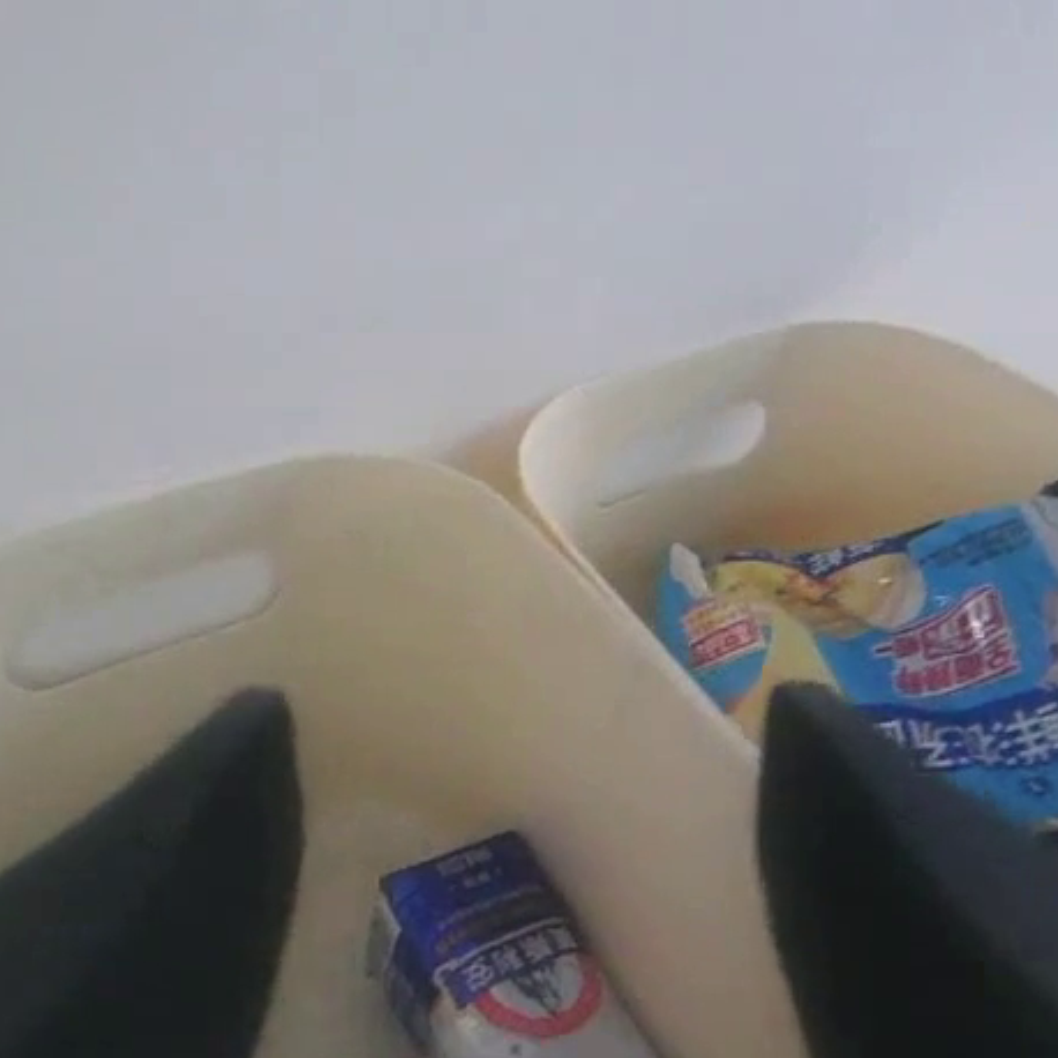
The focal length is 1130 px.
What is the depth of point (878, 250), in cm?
39.1
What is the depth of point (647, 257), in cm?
33.7
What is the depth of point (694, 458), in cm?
40.7
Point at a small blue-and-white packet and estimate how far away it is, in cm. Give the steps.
Pixel: (502, 973)
Endpoints: (431, 1057), (596, 956)
Size in the image = √((596 - 431)² + (1057 - 956)²) = 193 px
Actual size ≈ 4.9 cm
Distance = focal length × actual size / size in the image = 1130 × 4.9 / 193 = 28.7 cm
